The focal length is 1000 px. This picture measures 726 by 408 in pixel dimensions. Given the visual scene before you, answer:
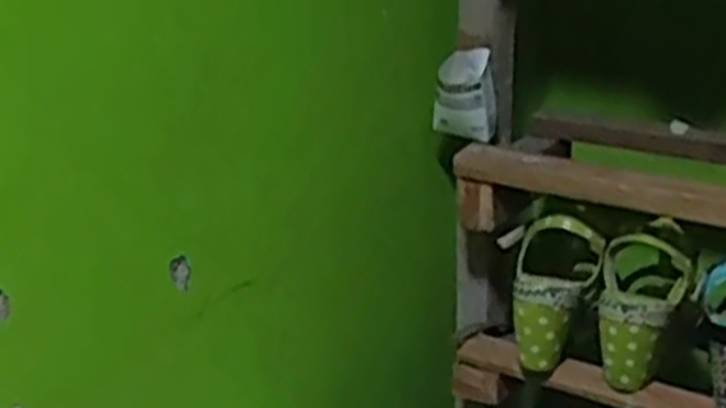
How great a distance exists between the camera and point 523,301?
0.897m

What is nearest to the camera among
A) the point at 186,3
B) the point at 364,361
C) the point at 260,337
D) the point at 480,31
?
the point at 186,3

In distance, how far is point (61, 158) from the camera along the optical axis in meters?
0.672

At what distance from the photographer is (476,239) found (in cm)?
99.1

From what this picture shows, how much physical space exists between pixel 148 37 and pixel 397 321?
19.60 inches

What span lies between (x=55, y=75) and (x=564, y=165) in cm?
43.5

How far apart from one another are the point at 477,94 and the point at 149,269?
35.9 centimetres

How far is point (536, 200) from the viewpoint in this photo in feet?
2.957

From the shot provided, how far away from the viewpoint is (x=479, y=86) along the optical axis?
3.053 ft

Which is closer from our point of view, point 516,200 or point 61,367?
point 61,367

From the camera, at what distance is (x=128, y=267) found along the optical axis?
2.374ft

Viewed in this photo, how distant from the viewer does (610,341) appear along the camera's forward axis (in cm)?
86.8

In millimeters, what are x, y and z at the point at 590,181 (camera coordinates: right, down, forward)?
(198, -20, 860)

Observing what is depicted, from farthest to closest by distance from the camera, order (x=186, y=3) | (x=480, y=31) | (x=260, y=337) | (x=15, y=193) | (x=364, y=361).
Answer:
(x=364, y=361), (x=480, y=31), (x=260, y=337), (x=186, y=3), (x=15, y=193)

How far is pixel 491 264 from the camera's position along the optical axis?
3.301 feet

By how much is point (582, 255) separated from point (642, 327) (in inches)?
7.49

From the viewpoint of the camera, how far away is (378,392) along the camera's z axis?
41.82 inches

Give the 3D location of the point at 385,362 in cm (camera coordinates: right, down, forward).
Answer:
(2.5, 17.2, 107.3)

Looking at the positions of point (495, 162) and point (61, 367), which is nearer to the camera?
point (61, 367)

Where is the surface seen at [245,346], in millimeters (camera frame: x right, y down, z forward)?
(-95, 116, 818)

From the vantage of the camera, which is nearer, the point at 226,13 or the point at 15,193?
the point at 15,193

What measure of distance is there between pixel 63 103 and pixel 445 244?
54.8 centimetres
